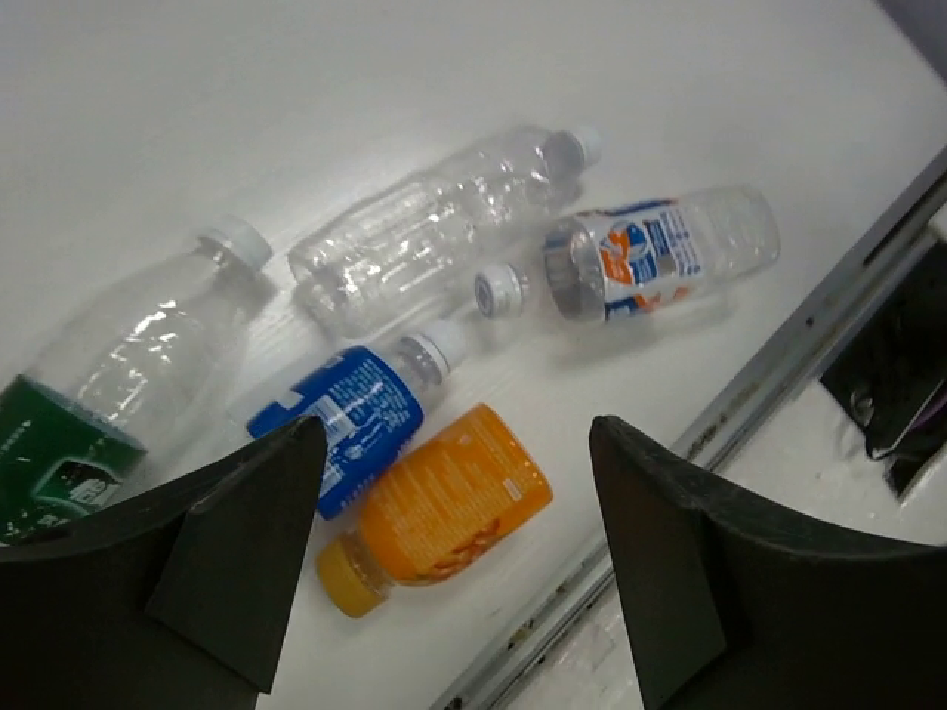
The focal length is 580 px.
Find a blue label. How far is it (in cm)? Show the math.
Pixel: (370, 413)
Edges: (302, 380), (382, 471)
Size in the image = √((382 - 302)² + (471 - 380)²) = 121 px
Actual size ≈ 5.8 cm
Depth = focal length × actual size / size in the image = 580 × 5.8 / 121 = 27.8 cm
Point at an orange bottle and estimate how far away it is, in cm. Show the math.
Pixel: (465, 488)
Edges: (327, 593), (521, 447)
Size in the image = √((521 - 327)² + (593 - 447)²) = 243 px
Actual size ≈ 11.6 cm
Depth = focal length × actual size / size in the image = 580 × 11.6 / 243 = 27.7 cm
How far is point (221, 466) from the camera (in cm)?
10.6
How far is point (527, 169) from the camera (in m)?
0.377
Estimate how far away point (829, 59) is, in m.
0.511
